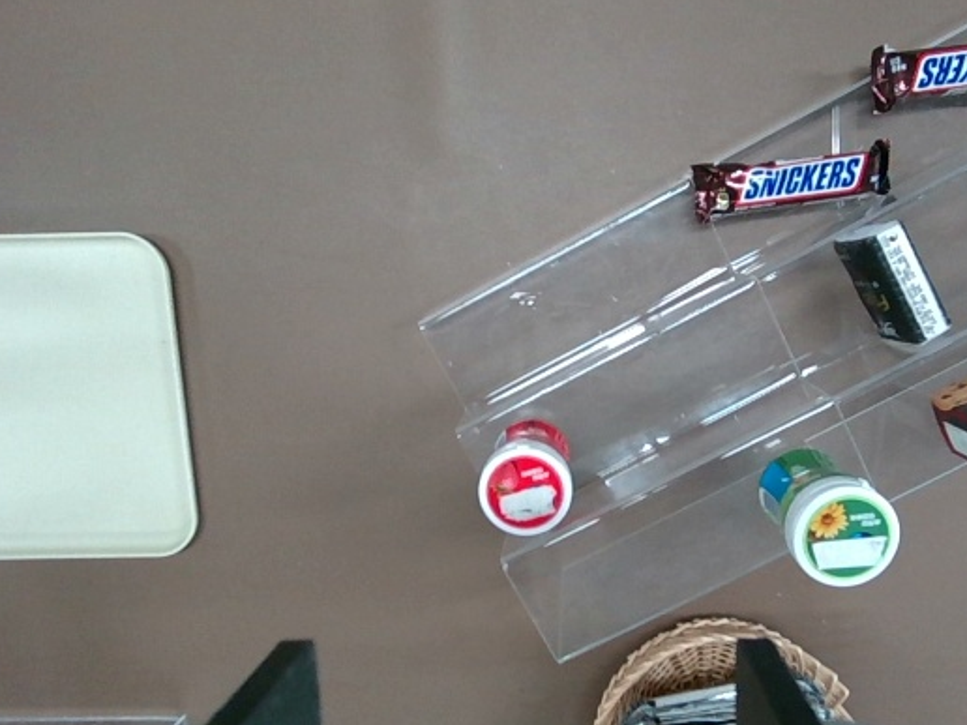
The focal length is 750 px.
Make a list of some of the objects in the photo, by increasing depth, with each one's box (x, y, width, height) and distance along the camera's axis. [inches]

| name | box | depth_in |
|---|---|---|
| white round container | [783, 474, 117, 112] | 14.2 |
| white round container | [478, 420, 95, 116] | 16.1 |
| chocolate candy bar | [834, 221, 116, 124] | 17.4 |
| chocolate candy bar | [692, 141, 198, 82] | 20.1 |

